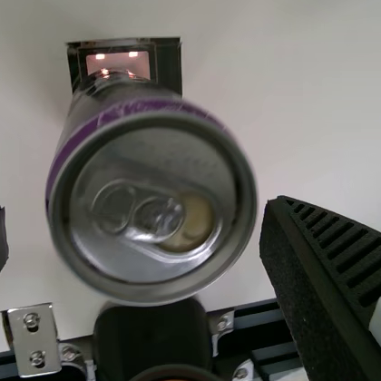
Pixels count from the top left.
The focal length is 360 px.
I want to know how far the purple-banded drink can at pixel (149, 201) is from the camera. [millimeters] 93 mm
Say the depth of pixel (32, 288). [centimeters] 25.8 cm
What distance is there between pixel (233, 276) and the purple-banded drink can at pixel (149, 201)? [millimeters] 226 mm
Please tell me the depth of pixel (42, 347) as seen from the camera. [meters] 0.282 m
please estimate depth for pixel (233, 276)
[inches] 11.9 in
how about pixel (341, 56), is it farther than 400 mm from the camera no
